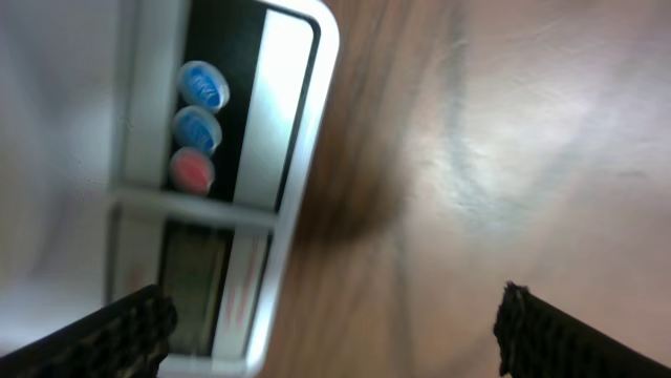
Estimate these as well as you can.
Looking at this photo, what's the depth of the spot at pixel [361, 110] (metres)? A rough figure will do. 0.13 m
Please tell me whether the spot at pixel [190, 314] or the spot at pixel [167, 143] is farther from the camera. the spot at pixel [190, 314]
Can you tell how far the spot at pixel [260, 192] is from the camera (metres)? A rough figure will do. 0.12 m
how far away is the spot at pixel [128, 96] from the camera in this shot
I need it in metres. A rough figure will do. 0.10 m
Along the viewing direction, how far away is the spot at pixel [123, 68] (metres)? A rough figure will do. 0.10 m
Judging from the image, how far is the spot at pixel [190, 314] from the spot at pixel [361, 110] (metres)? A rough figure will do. 0.10 m
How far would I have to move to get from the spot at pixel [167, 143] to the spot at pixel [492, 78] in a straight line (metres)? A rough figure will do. 0.12 m
